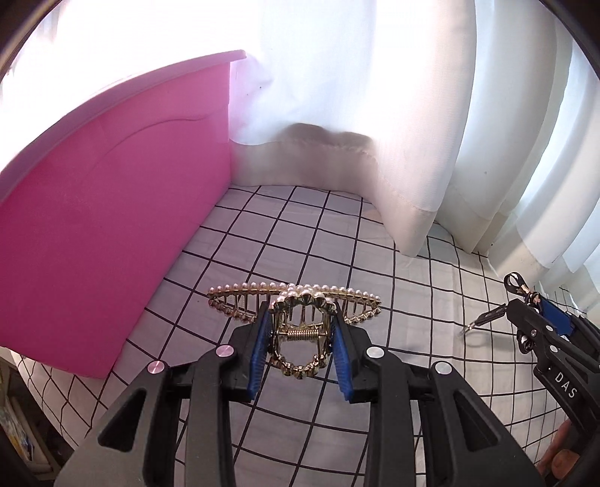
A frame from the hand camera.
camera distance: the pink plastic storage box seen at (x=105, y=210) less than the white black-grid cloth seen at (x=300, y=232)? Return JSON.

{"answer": true}

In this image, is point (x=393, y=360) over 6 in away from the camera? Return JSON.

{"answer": false}

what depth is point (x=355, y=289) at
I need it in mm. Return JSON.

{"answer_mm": 216}

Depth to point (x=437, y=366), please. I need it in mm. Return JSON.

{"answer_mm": 63}

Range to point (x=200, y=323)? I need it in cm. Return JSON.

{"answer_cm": 18}

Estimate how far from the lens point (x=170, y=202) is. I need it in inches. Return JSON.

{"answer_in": 7}

